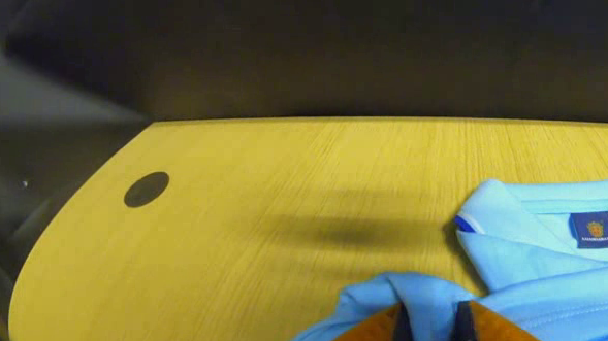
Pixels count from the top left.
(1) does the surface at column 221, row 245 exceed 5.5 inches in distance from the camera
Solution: Yep.
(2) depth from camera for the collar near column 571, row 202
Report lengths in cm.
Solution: Estimated at 14.6 centimetres.
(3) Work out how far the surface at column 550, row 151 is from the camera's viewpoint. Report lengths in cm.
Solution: The surface at column 550, row 151 sits about 19.2 centimetres away.
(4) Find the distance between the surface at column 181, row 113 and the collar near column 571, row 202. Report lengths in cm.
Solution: 38.9 centimetres or so.
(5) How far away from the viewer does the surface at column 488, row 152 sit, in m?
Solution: I'd estimate 0.212 metres.
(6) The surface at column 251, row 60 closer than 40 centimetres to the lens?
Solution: Yep.
